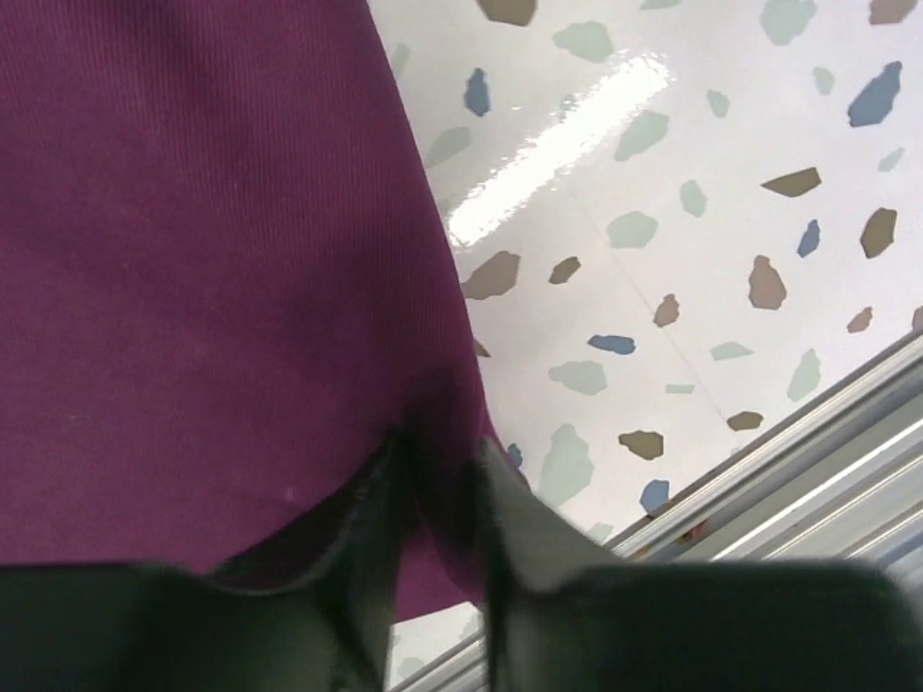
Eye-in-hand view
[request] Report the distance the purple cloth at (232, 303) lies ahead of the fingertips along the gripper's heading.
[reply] roughly 1.0 inches
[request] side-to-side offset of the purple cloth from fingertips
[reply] left 2.1 inches
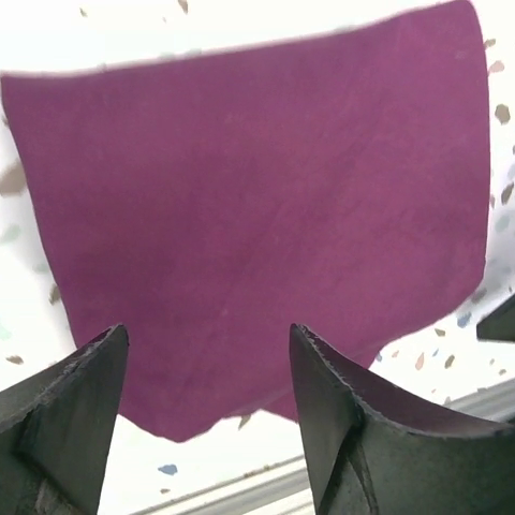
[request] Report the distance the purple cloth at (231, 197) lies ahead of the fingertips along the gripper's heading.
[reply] roughly 3.8 inches
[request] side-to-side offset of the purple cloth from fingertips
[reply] right 0.3 inches
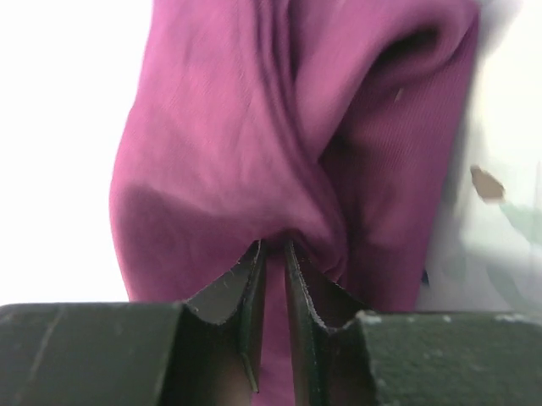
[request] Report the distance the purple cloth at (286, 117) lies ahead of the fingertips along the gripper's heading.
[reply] roughly 0.3 inches
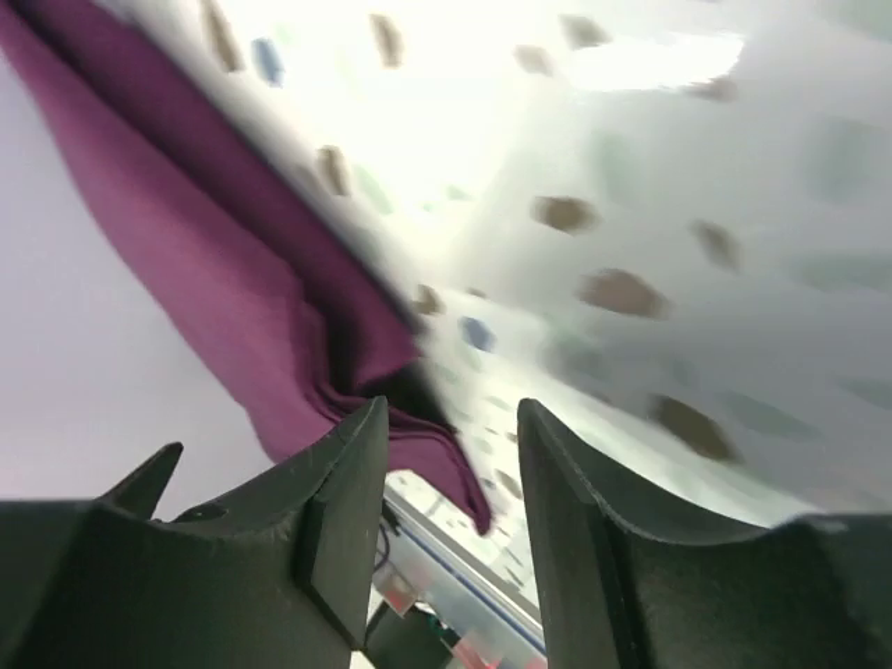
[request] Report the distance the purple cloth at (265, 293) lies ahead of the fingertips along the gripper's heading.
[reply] roughly 1.7 inches
